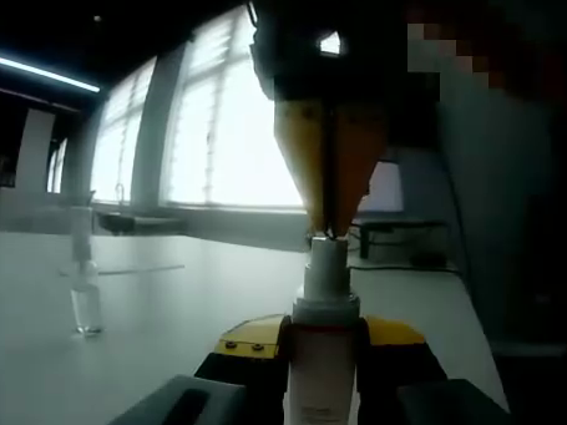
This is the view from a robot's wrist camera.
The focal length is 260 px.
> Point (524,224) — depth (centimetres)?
approximately 76.2 centimetres
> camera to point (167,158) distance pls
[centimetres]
approximately 227.5 centimetres
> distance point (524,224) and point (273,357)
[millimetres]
approximately 1195 millimetres
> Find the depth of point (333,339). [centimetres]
approximately 9.4 centimetres
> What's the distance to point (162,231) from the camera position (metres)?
approximately 1.846 metres
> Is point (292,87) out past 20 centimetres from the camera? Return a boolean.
false
